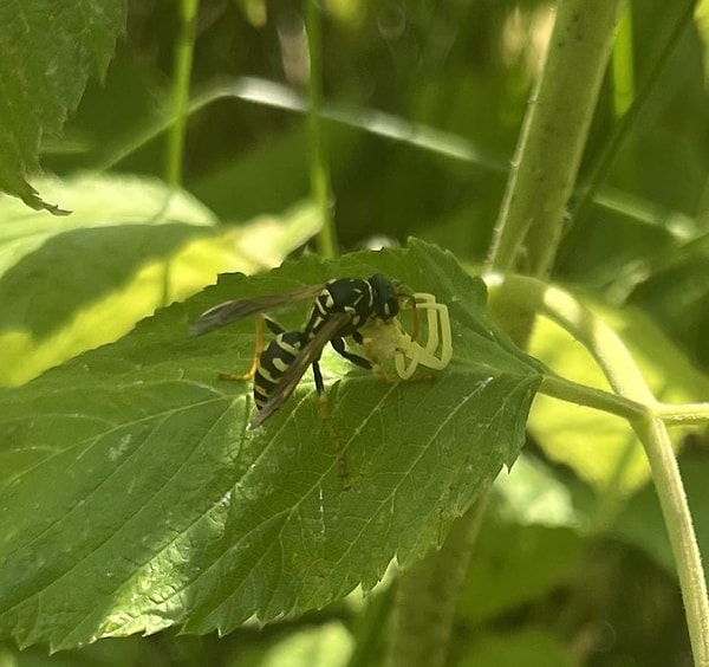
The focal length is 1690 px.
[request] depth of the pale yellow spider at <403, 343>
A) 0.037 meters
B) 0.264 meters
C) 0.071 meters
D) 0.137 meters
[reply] D)
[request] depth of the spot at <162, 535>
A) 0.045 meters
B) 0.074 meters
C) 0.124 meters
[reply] C)
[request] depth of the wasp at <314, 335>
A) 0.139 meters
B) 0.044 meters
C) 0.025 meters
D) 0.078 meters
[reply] A)
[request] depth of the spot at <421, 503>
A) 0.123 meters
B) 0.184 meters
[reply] A)
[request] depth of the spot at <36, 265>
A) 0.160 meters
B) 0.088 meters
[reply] A)
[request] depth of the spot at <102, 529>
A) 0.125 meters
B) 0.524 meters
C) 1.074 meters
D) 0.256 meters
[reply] A)
